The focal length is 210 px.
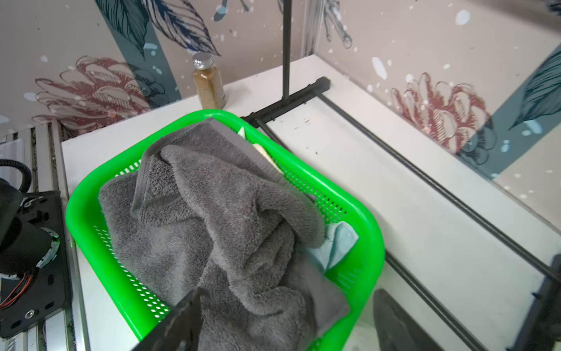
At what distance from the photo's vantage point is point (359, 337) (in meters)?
0.279

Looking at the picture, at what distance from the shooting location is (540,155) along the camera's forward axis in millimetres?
390

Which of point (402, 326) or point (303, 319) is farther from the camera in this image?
point (303, 319)

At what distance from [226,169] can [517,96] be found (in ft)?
1.779

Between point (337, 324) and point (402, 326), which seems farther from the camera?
point (337, 324)

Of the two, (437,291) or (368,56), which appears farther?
(368,56)

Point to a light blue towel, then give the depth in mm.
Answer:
(339, 244), 302 mm

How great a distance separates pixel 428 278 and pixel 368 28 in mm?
575

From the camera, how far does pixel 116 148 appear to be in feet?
1.539

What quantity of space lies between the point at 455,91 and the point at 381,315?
0.564 meters

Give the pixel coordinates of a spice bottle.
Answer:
(208, 82)

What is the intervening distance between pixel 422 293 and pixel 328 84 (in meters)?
0.498

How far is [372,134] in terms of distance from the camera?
1.624 ft

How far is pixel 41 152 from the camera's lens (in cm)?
45.9

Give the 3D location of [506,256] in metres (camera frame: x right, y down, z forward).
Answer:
(0.385, 0.130, 0.348)

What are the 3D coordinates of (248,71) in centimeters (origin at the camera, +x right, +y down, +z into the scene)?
(-10.3, -31.7, 71.1)

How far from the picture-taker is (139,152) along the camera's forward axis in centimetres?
34.3

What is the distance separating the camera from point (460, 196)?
1.365ft

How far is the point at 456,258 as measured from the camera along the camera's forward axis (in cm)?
34.6

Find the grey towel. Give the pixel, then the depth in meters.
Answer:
(215, 205), 0.218 meters
